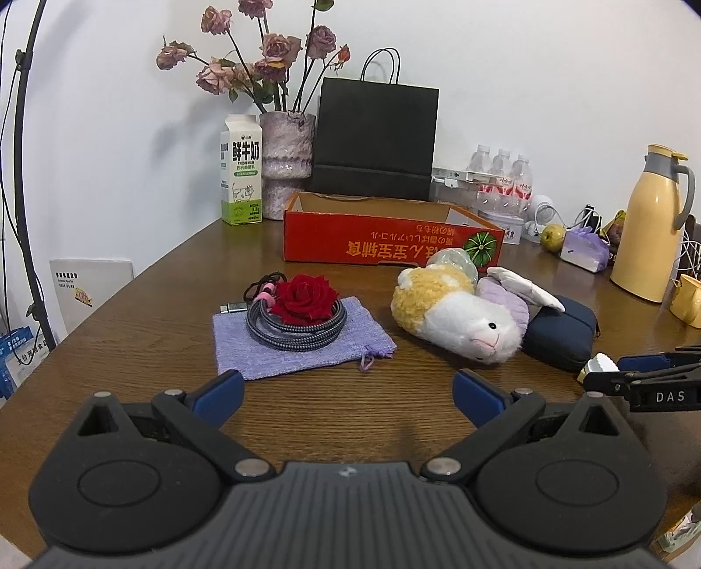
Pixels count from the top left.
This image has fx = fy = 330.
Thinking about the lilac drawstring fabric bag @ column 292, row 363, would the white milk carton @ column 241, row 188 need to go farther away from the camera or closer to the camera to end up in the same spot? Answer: closer
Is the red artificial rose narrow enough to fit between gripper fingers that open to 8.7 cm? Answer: Yep.
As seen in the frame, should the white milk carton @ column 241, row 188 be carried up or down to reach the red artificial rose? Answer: down
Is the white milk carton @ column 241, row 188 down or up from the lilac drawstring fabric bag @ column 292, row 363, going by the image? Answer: up
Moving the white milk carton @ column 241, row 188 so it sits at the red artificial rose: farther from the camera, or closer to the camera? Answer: closer
